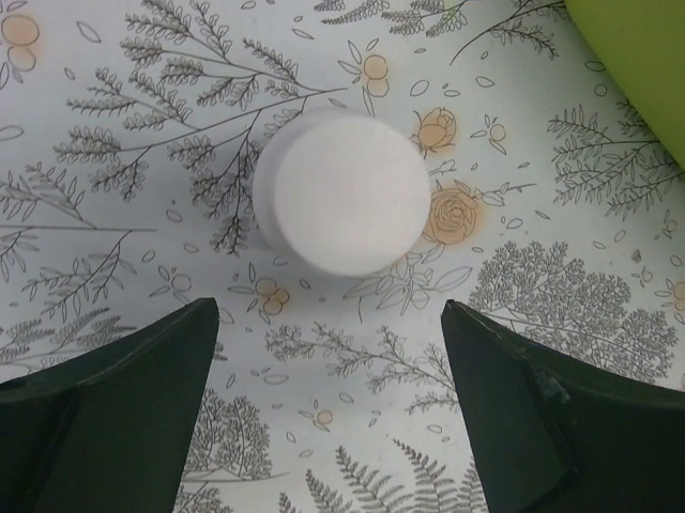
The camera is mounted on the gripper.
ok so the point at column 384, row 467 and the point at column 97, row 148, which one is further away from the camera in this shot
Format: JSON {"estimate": "point at column 384, row 467"}
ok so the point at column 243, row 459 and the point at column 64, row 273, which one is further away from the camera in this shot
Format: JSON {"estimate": "point at column 243, row 459"}
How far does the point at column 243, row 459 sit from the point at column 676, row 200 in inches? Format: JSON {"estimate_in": 10.0}
